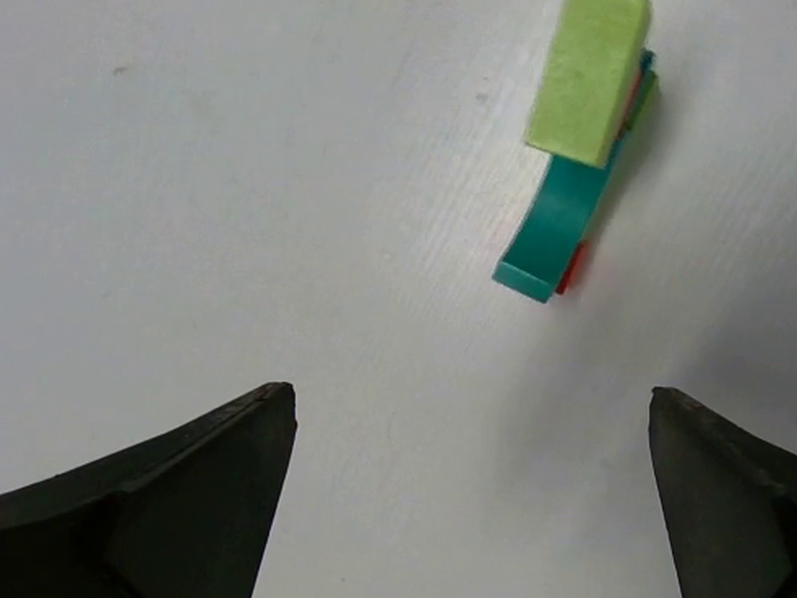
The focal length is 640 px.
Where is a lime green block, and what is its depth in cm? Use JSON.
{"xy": [603, 30], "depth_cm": 19.0}
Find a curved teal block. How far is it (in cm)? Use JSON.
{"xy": [533, 265], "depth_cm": 26.2}
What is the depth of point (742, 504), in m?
0.09
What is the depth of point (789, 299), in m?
0.28
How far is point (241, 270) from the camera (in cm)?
34.6
